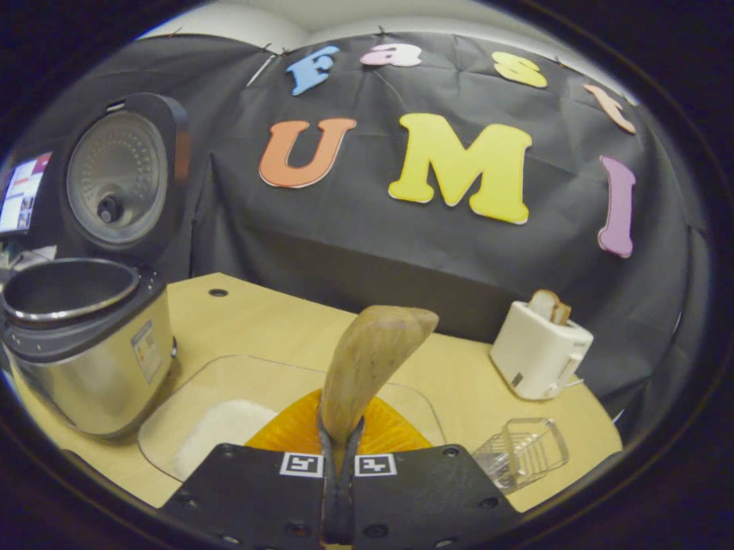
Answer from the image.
Looking through the camera, the orange holder at (385, 436) is about 9 cm away.
Of the surface at (372, 451) and the surface at (379, 270), the one with the larger depth is the surface at (379, 270).
The estimated depth of the surface at (355, 413) from the camera is 9 cm.
The surface at (379, 270) lies at a distance from the orange holder at (385, 436) of about 60 cm.
From where the picture was taken, the surface at (402, 403) is about 31 cm away.
The vector from the surface at (287, 265) to the surface at (402, 403) has a length of 61 cm.
The 3D distance between the surface at (355, 413) and the surface at (420, 446) comes to 3 cm.
